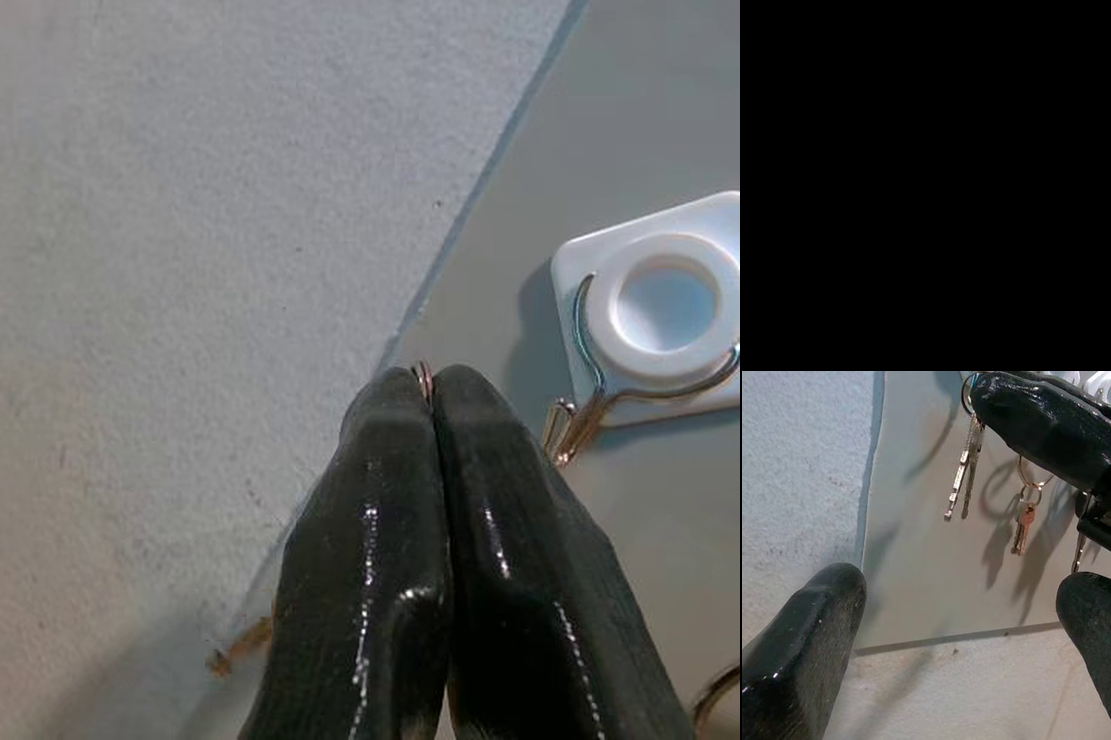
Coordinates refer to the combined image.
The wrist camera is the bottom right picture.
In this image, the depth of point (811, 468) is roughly 0.172 m.
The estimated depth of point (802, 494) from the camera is 0.175 m.
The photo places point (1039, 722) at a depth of 0.370 m.
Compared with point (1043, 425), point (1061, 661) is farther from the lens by 0.229 m.
